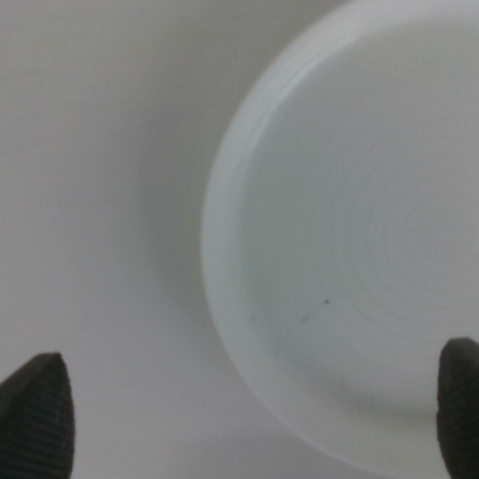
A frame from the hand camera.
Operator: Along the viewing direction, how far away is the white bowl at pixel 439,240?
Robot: 21.9 cm
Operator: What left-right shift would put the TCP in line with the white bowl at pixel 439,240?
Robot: 6.8 cm right
